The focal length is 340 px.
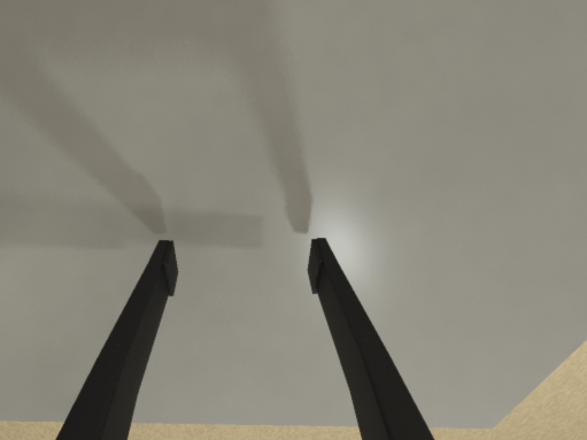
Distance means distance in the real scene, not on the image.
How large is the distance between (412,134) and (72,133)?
0.507 ft

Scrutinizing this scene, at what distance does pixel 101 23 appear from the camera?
0.370ft

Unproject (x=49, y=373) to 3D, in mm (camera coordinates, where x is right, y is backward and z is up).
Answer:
(-190, -246, -120)

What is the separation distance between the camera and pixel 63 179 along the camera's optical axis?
0.149m

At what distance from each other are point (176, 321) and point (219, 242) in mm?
77

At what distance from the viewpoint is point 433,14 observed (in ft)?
0.427

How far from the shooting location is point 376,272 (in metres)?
0.215

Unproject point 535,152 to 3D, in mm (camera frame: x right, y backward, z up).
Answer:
(113, -176, 33)

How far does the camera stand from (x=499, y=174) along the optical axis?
181 mm

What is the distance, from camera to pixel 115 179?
0.153 m

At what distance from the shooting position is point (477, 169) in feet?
0.582

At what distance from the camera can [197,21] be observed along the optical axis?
0.386ft

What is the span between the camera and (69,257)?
17.9 cm

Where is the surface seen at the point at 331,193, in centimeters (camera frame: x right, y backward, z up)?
(1.8, -17.5, 1.4)
